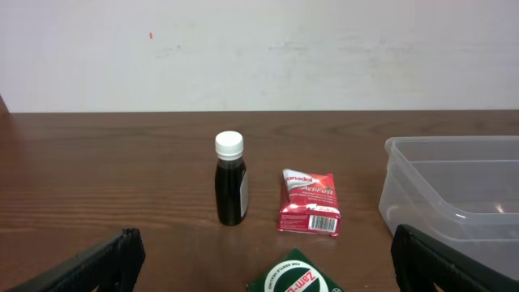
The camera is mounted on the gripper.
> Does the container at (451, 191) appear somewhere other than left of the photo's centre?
Yes
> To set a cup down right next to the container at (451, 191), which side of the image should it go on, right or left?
Right
